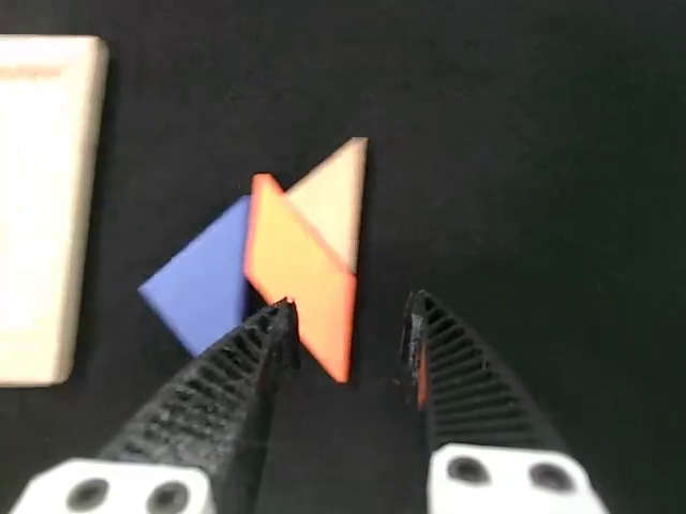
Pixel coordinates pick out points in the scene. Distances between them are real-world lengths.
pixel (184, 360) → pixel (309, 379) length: 4.3 centimeters.
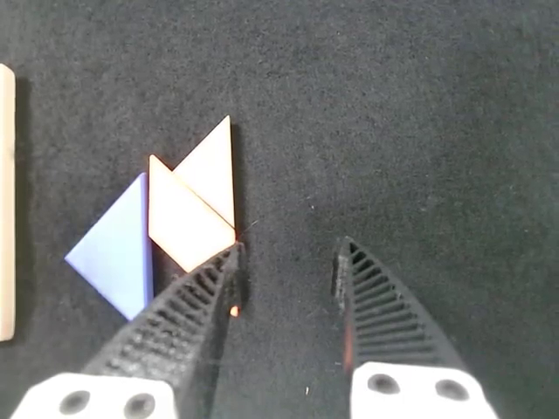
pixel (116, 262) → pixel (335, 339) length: 9.4 centimeters.
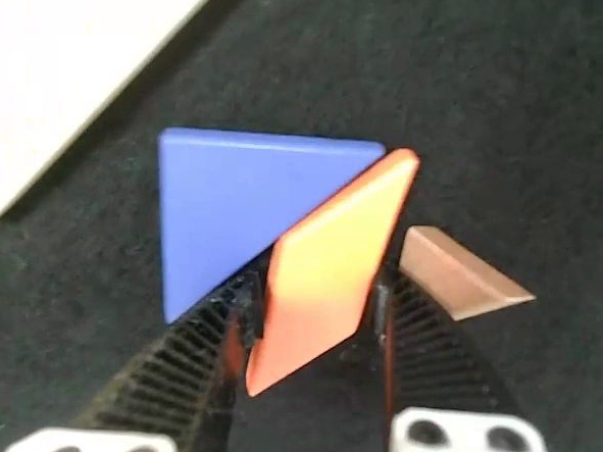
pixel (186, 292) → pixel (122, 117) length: 4.4 centimeters.
